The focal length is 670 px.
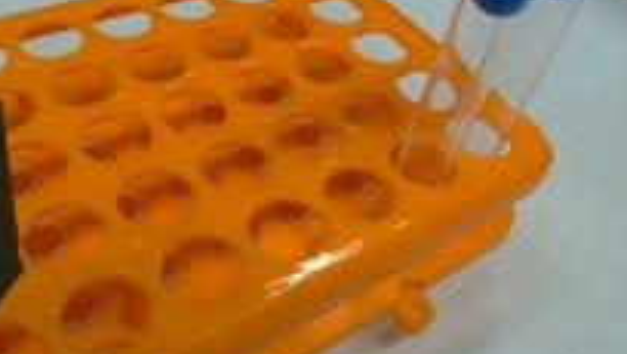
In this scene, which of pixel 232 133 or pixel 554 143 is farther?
pixel 554 143

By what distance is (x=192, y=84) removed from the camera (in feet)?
0.61

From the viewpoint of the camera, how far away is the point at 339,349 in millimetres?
195

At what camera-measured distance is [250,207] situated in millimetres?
161

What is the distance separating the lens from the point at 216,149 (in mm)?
174

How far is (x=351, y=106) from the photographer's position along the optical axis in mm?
195

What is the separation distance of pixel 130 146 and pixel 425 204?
0.08m

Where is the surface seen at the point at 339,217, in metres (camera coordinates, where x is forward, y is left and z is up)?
(0.164, -0.006, -0.009)

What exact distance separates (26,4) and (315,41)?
14.2 centimetres

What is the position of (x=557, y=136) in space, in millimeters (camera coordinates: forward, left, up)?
(273, -97, 17)

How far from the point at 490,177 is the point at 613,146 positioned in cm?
11.8

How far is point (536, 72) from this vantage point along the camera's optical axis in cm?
16.9

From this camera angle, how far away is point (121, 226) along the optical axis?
0.498 ft

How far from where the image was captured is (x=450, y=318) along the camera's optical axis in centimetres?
20.8

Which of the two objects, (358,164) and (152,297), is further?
(358,164)

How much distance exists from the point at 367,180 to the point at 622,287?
0.349 ft

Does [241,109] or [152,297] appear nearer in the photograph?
[152,297]
